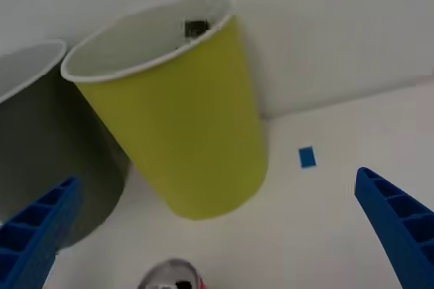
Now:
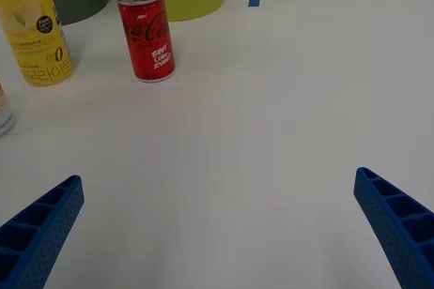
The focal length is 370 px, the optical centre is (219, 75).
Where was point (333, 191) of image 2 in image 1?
out of view
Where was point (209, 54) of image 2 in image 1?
out of view
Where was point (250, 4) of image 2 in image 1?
[302, 161]
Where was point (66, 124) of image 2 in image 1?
out of view
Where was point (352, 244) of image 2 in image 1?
out of view
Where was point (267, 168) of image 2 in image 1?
out of view
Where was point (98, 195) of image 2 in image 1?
out of view
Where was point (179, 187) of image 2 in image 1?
out of view
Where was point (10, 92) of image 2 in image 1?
out of view
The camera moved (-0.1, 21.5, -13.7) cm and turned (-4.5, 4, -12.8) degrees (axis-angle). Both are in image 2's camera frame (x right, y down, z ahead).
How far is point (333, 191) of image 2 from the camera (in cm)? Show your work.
Same point in image 1: out of view, so can't triangulate
Estimated depth ≈ 29.6 cm
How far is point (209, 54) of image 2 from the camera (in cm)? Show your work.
Same point in image 1: out of view, so can't triangulate
Estimated depth ≈ 49.5 cm
